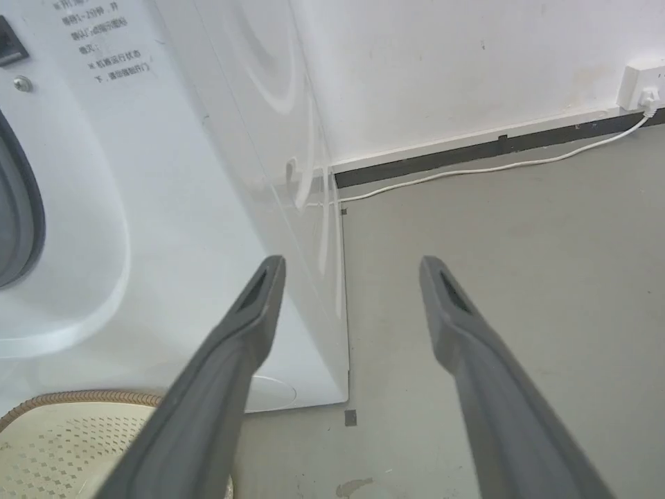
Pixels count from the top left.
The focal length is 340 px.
what is distance between the surface at 251,62 and the surface at 83,32
Answer:
around 5.8 inches
what is distance between the surface at 583,154 and the surface at 328,159
Answer:
around 22.1 inches
what is distance between the surface at 163,206 and the surface at 233,290
Answer:
around 3.5 inches
Estimate the camera's range to the surface at 184,180.
Answer:
around 8.3 inches
